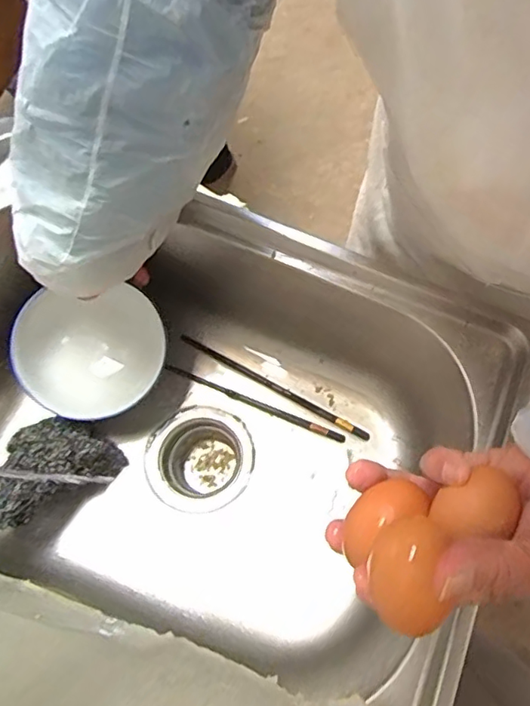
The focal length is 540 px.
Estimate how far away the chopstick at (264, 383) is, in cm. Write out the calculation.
Edge pixels: (180, 337), (369, 439)
Physical size ≈ 24.0 cm
Size in the image = √((369 − 180)² + (439 − 337)²) = 215 px
Depth = focal length × physical size / size in the image = 540 × 24.0 / 215 = 60.3 cm
